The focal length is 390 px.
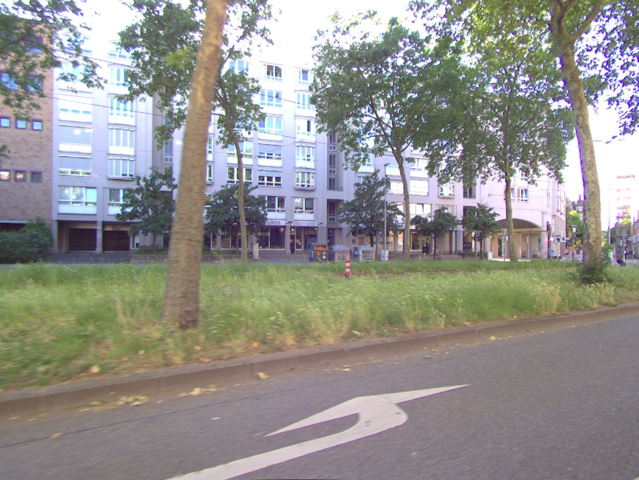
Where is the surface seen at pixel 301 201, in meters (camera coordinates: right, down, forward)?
(-2.01, -4.08, 42.63)

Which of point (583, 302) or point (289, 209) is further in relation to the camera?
point (289, 209)

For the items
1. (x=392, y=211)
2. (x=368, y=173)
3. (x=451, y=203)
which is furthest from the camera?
(x=451, y=203)

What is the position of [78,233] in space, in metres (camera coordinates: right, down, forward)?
(-27.58, -0.70, 43.78)

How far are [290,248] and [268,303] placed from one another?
39.8 m

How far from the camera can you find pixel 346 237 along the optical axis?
44513 millimetres

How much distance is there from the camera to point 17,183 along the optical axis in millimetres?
33080

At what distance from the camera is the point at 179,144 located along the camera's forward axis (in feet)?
17.8

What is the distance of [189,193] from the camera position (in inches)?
214

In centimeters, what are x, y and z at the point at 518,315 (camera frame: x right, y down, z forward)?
(367, 135, 744)

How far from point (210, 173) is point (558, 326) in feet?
118

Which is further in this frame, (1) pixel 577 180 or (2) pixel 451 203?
(2) pixel 451 203

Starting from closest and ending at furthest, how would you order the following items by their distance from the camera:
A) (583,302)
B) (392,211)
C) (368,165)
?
(583,302)
(392,211)
(368,165)

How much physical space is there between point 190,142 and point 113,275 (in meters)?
9.49

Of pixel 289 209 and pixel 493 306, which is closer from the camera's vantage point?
pixel 493 306

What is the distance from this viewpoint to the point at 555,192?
6458cm

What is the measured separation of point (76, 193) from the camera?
3497 centimetres

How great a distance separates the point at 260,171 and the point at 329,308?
36124 mm

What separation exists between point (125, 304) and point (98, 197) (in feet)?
111

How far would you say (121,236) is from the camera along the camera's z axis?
4988cm

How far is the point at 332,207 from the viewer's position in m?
46.6

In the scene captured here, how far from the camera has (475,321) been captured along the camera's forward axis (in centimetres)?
689

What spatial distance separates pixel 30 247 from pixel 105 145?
36.9ft
